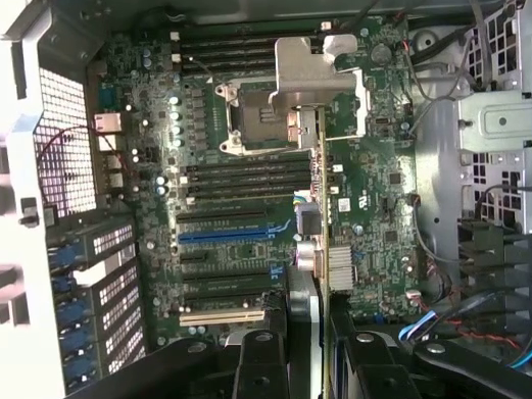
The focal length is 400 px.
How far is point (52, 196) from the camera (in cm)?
29.1
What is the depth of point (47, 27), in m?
0.26
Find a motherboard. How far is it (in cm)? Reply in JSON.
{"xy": [219, 182], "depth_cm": 39.9}
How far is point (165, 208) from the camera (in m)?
0.40
